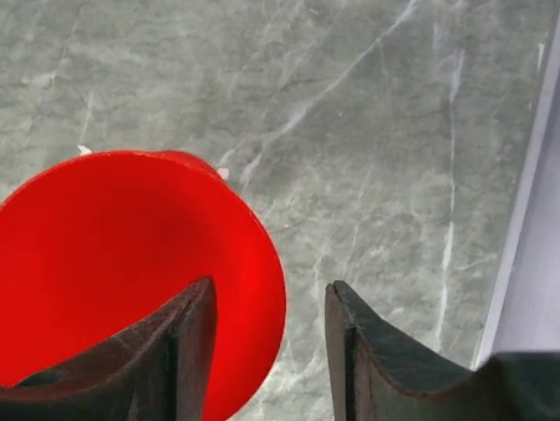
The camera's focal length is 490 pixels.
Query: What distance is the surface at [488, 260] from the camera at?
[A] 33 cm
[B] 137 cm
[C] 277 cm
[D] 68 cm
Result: A
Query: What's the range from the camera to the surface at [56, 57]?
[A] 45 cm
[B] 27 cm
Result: B
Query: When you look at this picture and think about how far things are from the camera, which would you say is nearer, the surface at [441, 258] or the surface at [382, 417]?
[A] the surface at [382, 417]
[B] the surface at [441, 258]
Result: A
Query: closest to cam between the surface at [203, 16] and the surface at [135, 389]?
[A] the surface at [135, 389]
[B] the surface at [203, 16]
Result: A
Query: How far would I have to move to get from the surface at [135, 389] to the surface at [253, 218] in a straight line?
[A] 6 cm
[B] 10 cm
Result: A
